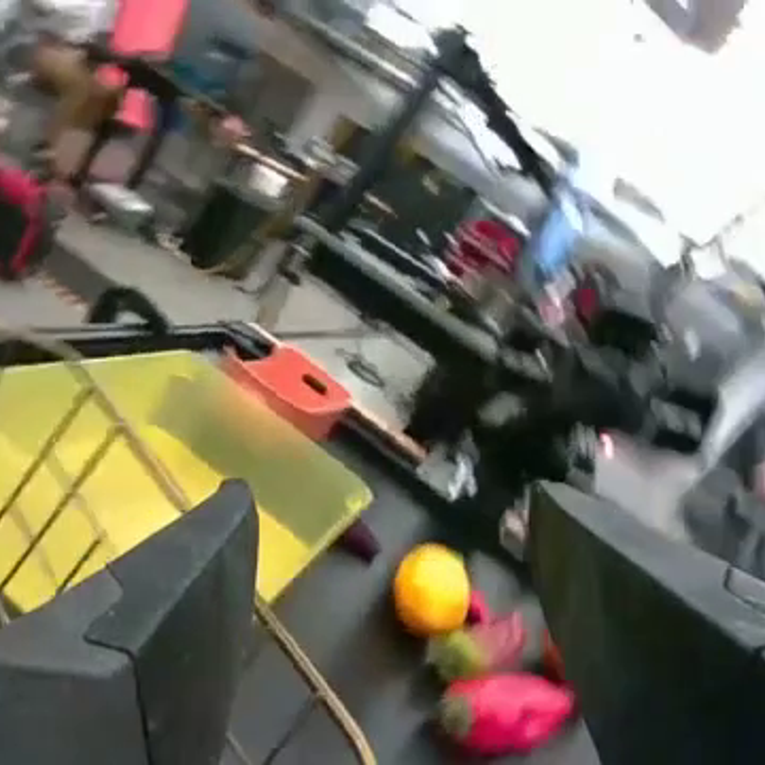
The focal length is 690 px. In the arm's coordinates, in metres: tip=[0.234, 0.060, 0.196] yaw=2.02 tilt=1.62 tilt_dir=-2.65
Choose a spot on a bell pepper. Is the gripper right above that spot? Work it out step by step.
Bell pepper: pixel (504, 710)
Going straight down, the gripper lands: below the image
Gap right in the image ≈ 0.230 m
Gap up in the image ≈ 0.254 m
Image right, in the arm's axes = (cos(yaw), sin(yaw)) = (cos(2.02), sin(2.02)) = (-0.434, 0.901)
Image up, in the arm's axes = (-sin(yaw), cos(yaw)) = (-0.901, -0.434)
Move = gap right * image right + gap up * image up = 0.230 * (-0.434, 0.901) + 0.254 * (-0.901, -0.434) = (-0.329, 0.097) m
Target = tip + move = (0.234, 0.060) + (-0.329, 0.097) = (-0.095, 0.157) m
Distance to move = sqrt((-0.329)^2 + 0.097^2) = 0.343 m
Lined up (within 0.02 m)? 0.343 >= 0.02, so no
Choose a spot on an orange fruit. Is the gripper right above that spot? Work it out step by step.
Orange fruit: pixel (428, 581)
Going straight down, the gripper lands: below the image
Gap right in the image ≈ 0.174 m
Gap up in the image ≈ 0.336 m
Image right, in the arm's axes = (cos(yaw), sin(yaw)) = (cos(2.02), sin(2.02)) = (-0.434, 0.901)
Image up, in the arm's axes = (-sin(yaw), cos(yaw)) = (-0.901, -0.434)
Move = gap right * image right + gap up * image up = 0.174 * (-0.434, 0.901) + 0.336 * (-0.901, -0.434) = (-0.378, 0.011) m
Target = tip + move = (0.234, 0.060) + (-0.378, 0.011) = (-0.144, 0.071) m
Distance to move = sqrt((-0.378)^2 + 0.011^2) = 0.378 m
Lined up (within 0.02 m)? 0.378 >= 0.02, so no
